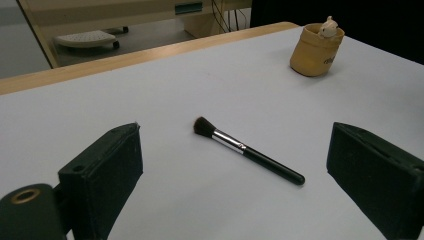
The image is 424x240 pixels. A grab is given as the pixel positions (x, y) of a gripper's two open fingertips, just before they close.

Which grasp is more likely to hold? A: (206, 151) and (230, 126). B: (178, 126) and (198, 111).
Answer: A

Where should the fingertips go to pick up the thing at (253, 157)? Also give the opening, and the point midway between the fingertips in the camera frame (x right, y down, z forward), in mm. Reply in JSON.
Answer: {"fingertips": [[238, 162], [250, 144]], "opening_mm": 34, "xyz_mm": [39, 40, 267]}

